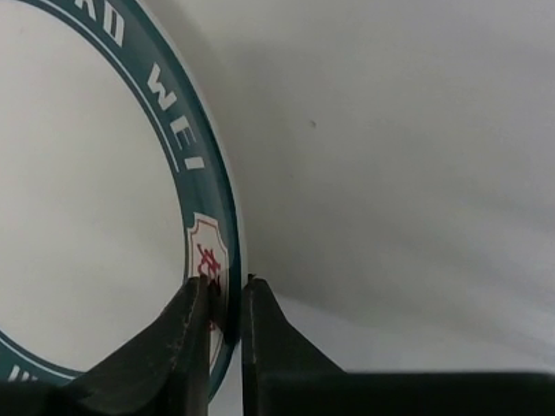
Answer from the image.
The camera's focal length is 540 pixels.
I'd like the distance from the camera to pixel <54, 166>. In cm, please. 16.2 cm
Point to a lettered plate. <29, 164>
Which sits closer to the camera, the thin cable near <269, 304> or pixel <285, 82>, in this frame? no thin cable visible
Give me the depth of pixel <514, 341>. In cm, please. 12.4 cm
